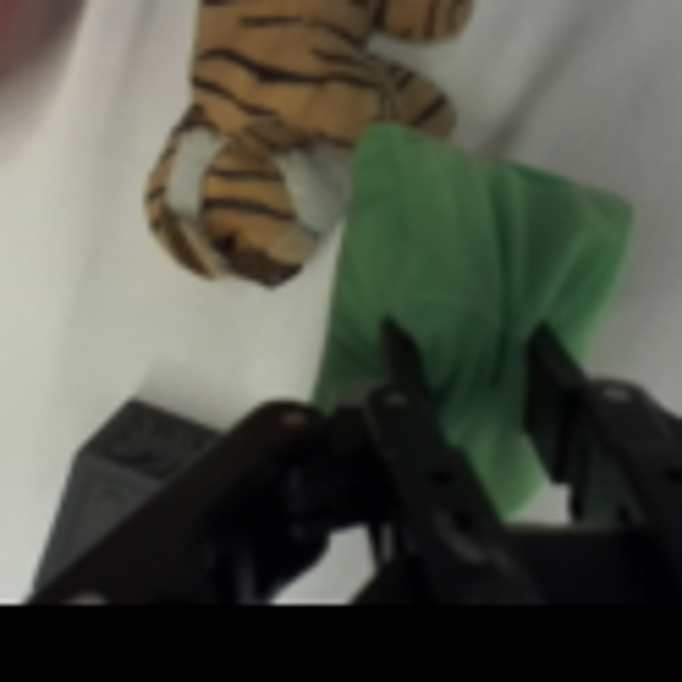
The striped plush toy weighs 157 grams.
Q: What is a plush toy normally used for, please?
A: Playing with or cuddling.
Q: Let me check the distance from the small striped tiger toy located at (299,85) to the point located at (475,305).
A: Approximately 85 millimetres
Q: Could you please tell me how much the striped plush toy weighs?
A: 157 grams.
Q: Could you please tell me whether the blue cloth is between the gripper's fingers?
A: The cloth is green, not blue.
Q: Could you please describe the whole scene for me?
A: A black gripper reaches over a green cloth lying on a white surface. An orange plush animal with black stripes lies next to the cloth, and a dark boxy object sits at the lower left. Part of something reddish is visible in the top left corner.
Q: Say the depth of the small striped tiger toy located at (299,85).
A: Approximately 183 millimetres
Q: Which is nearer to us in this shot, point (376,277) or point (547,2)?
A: Point (376,277)
